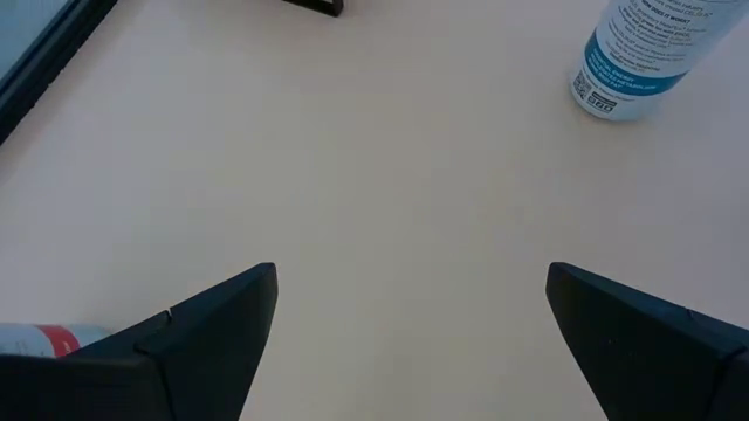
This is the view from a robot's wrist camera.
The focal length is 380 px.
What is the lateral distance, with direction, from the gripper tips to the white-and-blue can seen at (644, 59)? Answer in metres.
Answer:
right: 0.126
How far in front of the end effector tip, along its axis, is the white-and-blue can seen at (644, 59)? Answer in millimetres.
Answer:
112
